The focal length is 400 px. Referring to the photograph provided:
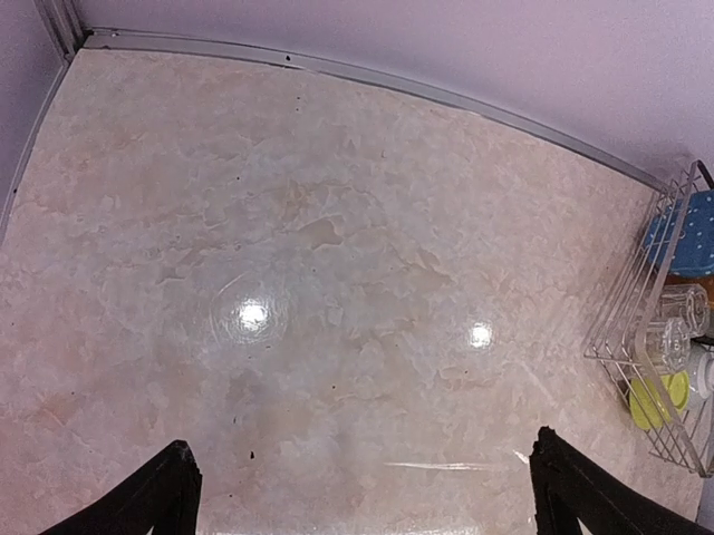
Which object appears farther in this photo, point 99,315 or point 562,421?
point 562,421

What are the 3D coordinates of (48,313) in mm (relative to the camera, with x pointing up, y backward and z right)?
(-42, -289, -290)

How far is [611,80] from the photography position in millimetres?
389

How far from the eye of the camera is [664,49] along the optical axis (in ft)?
1.019

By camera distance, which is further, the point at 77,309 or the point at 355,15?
the point at 355,15

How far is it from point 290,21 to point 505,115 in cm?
30.5

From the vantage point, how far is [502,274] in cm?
42.1

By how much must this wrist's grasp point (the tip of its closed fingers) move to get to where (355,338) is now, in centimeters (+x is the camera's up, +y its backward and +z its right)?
(-1.4, -26.9, -0.4)

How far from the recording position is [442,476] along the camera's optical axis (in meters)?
0.356

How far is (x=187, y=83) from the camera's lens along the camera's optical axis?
0.370 metres

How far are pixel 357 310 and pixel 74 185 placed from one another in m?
0.313

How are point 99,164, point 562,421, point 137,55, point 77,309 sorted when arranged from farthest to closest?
point 562,421, point 137,55, point 99,164, point 77,309

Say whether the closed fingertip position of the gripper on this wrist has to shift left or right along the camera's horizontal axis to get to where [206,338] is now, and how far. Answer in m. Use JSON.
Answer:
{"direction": "left", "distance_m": 0.135}

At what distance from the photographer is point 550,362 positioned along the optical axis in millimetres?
417

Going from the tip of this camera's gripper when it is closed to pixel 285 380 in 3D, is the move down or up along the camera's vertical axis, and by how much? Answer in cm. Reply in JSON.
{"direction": "down", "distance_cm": 4.9}

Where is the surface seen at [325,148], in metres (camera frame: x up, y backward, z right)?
(0.124, -0.395, -0.034)

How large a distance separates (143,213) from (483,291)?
0.355 metres

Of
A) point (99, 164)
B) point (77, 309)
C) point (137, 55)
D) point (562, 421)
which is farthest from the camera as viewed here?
point (562, 421)

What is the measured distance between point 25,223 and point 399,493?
0.462 m

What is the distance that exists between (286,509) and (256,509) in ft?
0.091

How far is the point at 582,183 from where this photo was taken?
495mm

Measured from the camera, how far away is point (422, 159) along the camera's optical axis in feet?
1.390

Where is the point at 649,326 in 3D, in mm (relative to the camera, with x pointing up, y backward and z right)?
(-66, -362, 334)

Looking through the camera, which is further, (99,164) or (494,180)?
(494,180)

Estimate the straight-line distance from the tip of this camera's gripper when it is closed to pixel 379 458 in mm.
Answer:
283

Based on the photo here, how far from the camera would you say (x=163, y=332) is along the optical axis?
31.8 cm

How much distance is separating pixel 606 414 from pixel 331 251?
1.365 feet
